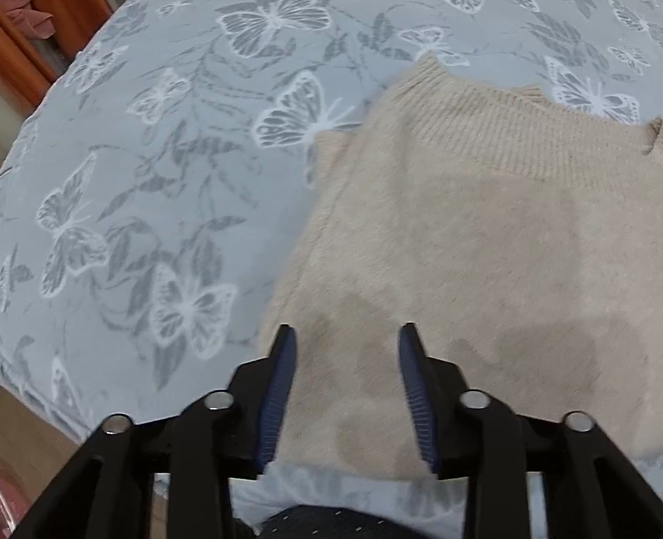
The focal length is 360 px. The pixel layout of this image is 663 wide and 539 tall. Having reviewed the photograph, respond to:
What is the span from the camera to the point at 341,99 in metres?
0.262

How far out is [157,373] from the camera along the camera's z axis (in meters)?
0.215

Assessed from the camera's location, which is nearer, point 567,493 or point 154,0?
point 567,493

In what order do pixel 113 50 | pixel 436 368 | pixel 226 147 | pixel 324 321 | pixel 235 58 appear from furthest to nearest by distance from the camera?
pixel 113 50, pixel 235 58, pixel 226 147, pixel 324 321, pixel 436 368

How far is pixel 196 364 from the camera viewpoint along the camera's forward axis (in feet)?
0.703

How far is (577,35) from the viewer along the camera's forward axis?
0.269 m

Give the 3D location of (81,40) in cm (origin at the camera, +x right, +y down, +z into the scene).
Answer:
(-90.7, -77.7, 82.9)

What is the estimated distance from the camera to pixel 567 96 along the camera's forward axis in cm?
24.3

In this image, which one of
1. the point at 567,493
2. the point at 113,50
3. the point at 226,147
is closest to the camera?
the point at 567,493

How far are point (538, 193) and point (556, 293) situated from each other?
65mm

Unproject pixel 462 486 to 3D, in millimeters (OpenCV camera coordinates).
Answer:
(74, 128, 170)

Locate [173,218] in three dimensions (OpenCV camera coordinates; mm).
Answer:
(-119, -36, 248)

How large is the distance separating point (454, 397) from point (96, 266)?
0.278m

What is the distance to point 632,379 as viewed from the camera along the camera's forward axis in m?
0.140

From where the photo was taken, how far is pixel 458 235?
0.188 m

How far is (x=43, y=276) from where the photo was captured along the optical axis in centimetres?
25.3

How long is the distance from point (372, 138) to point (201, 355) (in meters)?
0.173

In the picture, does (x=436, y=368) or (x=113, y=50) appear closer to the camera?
(x=436, y=368)

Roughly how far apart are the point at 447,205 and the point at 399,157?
4.0 cm

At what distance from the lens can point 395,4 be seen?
30.2 centimetres

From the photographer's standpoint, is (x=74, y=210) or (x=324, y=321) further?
(x=74, y=210)

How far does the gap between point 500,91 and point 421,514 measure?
29.4 cm

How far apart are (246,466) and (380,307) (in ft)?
0.383
